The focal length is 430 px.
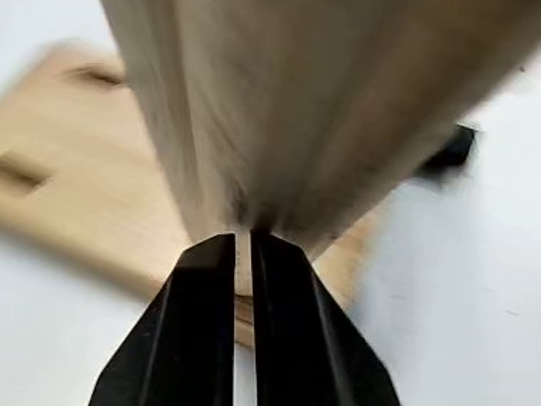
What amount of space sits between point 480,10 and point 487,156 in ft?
0.837

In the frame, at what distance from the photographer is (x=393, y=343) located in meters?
0.209

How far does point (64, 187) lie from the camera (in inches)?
8.48

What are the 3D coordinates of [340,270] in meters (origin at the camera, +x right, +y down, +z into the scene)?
(0.033, 0.032, 0.209)

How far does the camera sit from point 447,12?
0.058 meters

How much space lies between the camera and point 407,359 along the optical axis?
0.673ft

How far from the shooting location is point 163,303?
69 millimetres

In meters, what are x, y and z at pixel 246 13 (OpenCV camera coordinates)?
(-0.004, -0.026, 0.061)

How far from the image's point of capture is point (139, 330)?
67mm

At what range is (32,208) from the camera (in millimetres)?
209

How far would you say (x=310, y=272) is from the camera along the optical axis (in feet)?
0.241

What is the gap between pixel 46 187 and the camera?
0.705 ft

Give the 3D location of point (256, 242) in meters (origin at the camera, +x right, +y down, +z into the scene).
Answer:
(-0.003, 0.007, 0.079)
